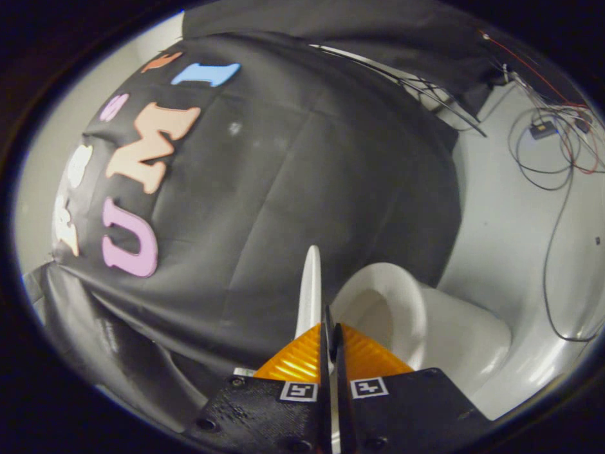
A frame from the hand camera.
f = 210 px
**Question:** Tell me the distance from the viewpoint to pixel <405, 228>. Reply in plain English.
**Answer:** About 52.9 cm from the camera.

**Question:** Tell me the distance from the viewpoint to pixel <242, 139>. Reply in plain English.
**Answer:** About 51.1 cm from the camera.

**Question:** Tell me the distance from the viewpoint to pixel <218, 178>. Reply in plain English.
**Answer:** About 53.0 cm from the camera.

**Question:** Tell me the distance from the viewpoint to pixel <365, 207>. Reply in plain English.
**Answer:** About 52.3 cm from the camera.

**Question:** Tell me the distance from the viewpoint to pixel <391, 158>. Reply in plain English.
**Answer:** About 50.4 cm from the camera.

